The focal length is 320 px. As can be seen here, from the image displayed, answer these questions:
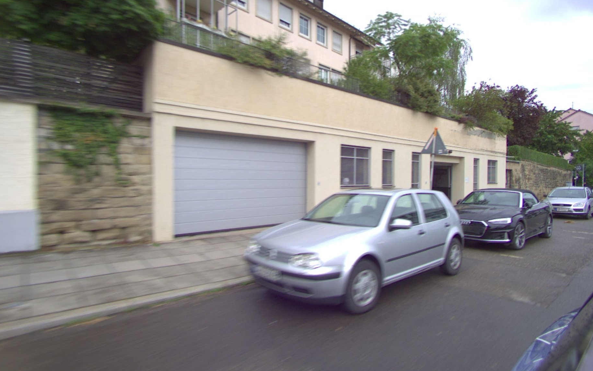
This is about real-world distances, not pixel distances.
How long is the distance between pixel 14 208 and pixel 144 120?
267cm

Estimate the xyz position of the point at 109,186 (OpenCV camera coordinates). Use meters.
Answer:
(-3.66, 0.03, 6.17)

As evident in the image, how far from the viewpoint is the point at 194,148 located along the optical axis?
25.2 ft

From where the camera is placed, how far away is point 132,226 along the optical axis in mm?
6449

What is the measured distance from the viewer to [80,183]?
5851 millimetres

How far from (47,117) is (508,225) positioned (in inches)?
379

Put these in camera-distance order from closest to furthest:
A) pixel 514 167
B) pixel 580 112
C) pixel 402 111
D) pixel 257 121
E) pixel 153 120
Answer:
pixel 153 120 < pixel 257 121 < pixel 402 111 < pixel 514 167 < pixel 580 112

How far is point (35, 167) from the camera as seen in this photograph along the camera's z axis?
5421 millimetres

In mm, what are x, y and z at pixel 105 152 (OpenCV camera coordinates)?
(-3738, -612, 6198)

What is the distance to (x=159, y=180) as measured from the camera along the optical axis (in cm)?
680

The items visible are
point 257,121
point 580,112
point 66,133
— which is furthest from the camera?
point 580,112

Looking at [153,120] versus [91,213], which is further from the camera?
[153,120]

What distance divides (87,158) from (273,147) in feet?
15.4

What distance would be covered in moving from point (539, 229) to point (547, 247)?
1.04 metres

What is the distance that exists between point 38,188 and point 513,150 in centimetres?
2932

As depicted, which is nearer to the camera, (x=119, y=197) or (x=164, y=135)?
(x=119, y=197)

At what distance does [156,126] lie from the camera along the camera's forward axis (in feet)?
22.1

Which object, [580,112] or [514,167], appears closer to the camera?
[514,167]

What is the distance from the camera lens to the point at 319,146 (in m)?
9.96

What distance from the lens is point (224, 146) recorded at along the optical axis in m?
8.22

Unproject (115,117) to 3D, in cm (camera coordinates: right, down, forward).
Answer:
(-354, -128, 616)

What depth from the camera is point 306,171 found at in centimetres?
1012

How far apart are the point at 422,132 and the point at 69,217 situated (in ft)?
42.4
